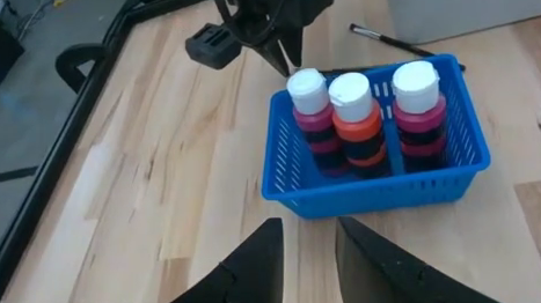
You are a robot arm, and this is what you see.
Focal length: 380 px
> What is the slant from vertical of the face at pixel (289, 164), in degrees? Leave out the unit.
12
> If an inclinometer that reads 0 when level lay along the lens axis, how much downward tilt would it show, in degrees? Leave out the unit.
46
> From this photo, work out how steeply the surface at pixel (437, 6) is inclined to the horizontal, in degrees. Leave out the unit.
83
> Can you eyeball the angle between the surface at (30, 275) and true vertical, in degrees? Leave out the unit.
90
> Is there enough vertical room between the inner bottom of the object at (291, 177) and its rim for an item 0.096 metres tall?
No
